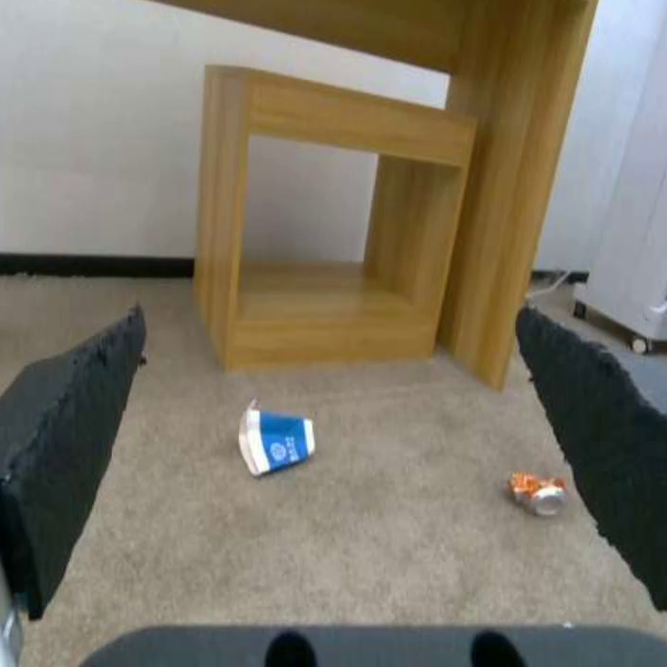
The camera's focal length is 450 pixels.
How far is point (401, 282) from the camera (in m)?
1.297
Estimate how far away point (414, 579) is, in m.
0.631
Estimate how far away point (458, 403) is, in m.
1.045
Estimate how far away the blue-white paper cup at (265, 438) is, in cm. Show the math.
Real size ≈ 13.0 cm
Edge pixels: (238, 438), (314, 438)
Size in the image = 314 − 238 = 76 px
Distance = focal length × real size ÷ size in the image = 450 × 13.0 ÷ 76 = 77.0 cm
